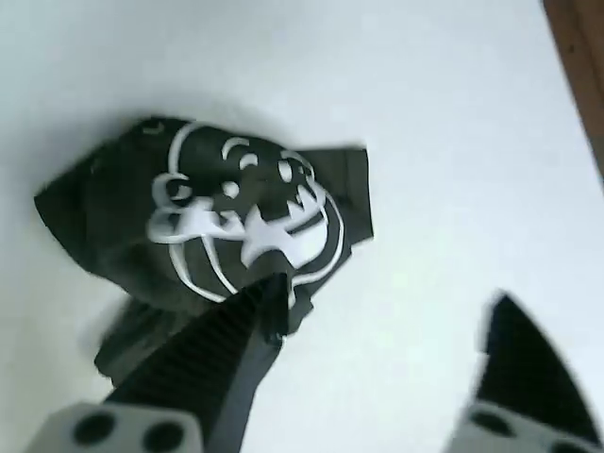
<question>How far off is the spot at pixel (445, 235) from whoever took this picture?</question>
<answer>35.5 cm</answer>
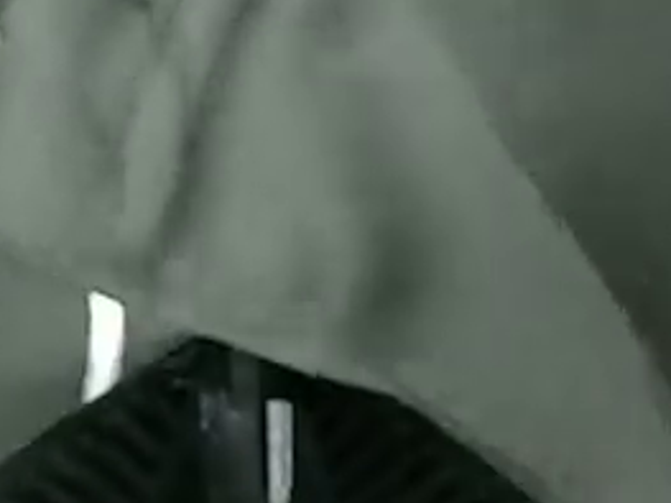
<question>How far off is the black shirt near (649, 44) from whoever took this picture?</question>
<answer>12.5 cm</answer>
